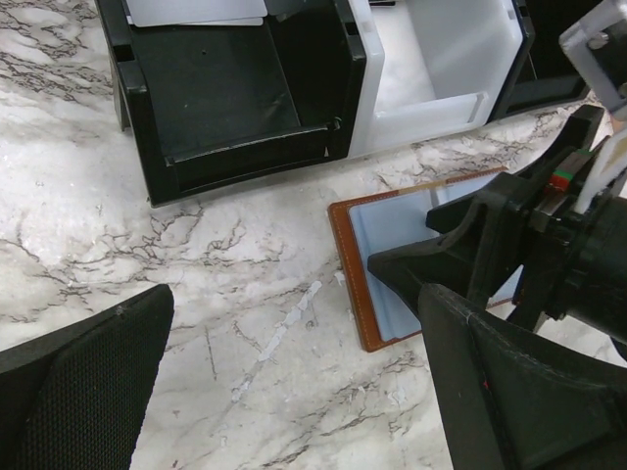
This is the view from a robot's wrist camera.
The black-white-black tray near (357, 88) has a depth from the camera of 23.0 centimetres.
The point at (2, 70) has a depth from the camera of 22.6 centimetres.
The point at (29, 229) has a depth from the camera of 22.2 centimetres.
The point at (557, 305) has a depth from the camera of 18.9 centimetres.
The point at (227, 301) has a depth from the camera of 25.7 centimetres.
